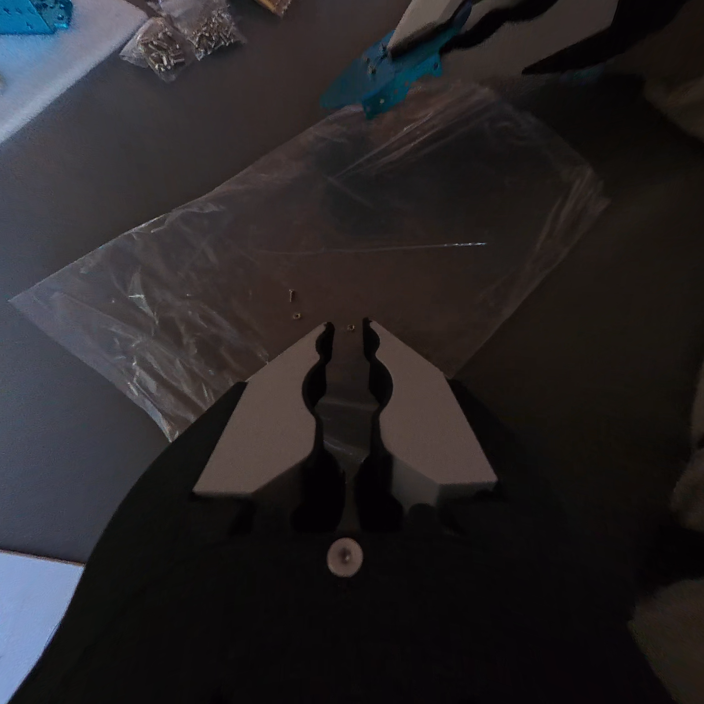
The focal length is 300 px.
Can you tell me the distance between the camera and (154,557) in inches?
2.08

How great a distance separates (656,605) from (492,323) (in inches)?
5.98

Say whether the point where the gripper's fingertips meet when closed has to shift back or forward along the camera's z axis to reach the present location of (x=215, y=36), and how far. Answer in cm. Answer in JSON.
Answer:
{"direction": "forward", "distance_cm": 5.4}

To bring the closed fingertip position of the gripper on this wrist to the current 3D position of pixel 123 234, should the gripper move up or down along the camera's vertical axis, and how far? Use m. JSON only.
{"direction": "up", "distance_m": 0.055}

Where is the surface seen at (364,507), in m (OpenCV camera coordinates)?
(0.006, 0.077, 0.145)

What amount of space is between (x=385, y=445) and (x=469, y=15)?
7.63 inches

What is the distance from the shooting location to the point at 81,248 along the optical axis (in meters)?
0.170

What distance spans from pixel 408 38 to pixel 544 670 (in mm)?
212

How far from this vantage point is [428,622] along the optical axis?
0.043 meters

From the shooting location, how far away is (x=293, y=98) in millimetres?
205

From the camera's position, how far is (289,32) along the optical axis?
21.9 cm

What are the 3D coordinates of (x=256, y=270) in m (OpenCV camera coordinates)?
(-0.056, -0.048, 0.173)

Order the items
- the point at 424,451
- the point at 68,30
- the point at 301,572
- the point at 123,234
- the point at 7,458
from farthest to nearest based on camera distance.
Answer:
1. the point at 68,30
2. the point at 123,234
3. the point at 7,458
4. the point at 424,451
5. the point at 301,572

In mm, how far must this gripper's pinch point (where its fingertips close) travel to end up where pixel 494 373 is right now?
85

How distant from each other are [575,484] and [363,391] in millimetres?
119

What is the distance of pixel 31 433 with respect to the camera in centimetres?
14.6

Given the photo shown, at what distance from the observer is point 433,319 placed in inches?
6.73

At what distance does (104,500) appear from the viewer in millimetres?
140

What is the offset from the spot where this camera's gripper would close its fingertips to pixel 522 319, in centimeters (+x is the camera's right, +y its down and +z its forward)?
(10.0, -0.5, 2.1)

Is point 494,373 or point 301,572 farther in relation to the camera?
point 494,373

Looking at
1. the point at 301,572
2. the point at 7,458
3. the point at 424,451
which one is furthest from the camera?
the point at 7,458

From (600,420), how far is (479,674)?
172 millimetres

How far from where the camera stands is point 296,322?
16.7cm

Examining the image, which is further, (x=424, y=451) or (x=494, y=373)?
(x=494, y=373)

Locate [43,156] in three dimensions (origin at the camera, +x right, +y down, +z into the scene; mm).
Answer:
(-192, -122, 184)

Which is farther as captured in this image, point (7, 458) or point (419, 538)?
point (7, 458)

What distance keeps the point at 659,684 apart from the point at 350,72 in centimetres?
24.0
